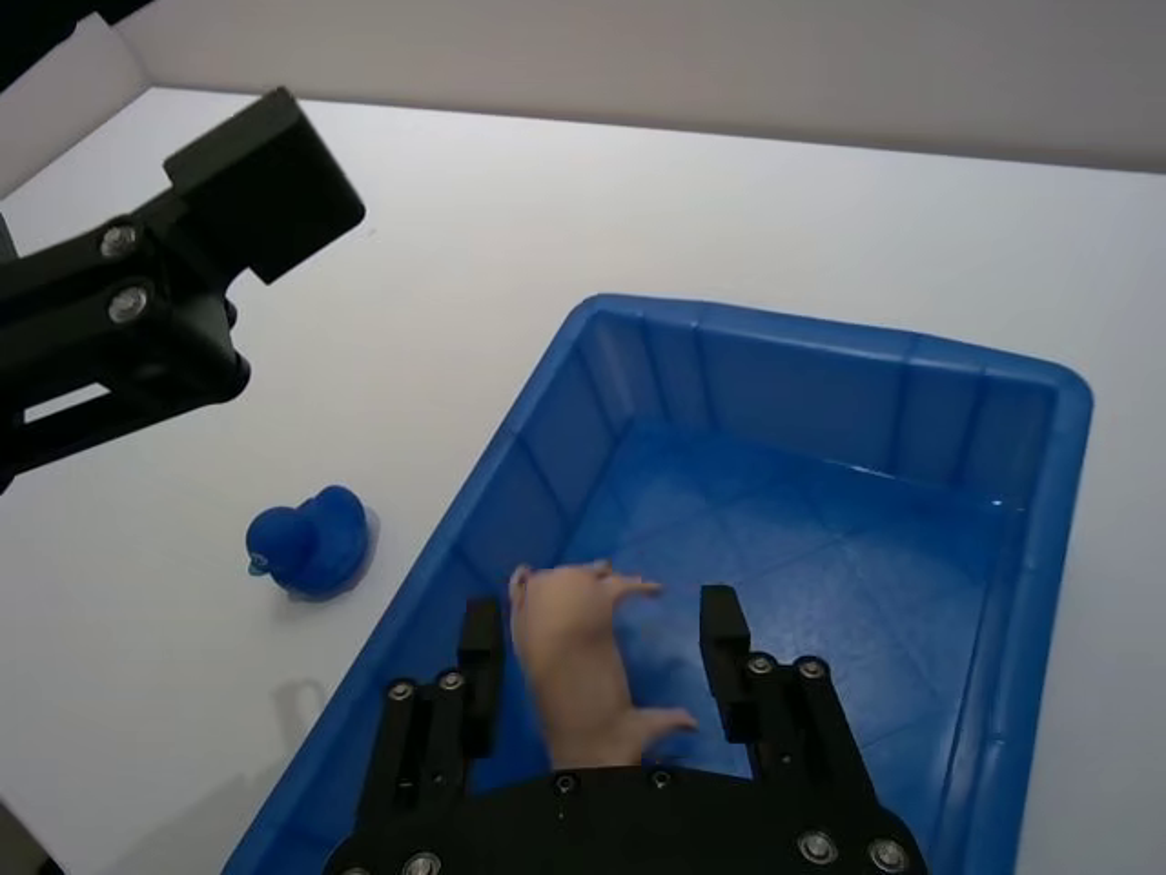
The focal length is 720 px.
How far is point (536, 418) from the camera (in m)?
0.271
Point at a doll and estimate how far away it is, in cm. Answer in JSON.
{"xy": [574, 669], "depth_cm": 22.4}
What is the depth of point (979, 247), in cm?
35.0
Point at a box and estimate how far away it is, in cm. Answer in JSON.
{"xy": [818, 338], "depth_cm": 25.1}
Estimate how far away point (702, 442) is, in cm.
32.0
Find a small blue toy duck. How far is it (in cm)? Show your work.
Location: (310, 544)
Edges: (249, 572), (370, 526)
Size in the image = √((370 - 249)² + (572 - 526)²) = 129 px
Actual size ≈ 5.4 cm
Depth = focal length × actual size / size in the image = 720 × 5.4 / 129 = 30.1 cm
